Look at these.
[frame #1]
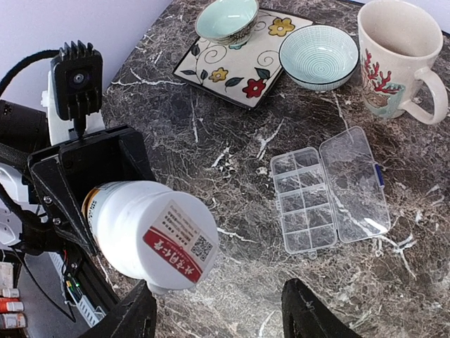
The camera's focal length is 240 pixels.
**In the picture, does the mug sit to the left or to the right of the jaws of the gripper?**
Right

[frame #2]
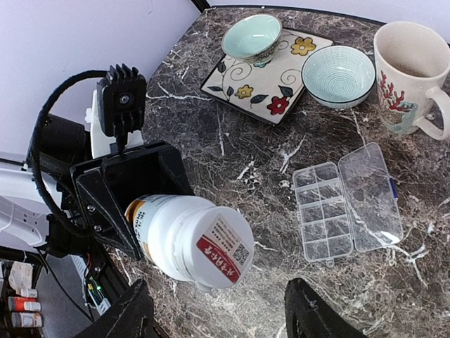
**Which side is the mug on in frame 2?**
Right

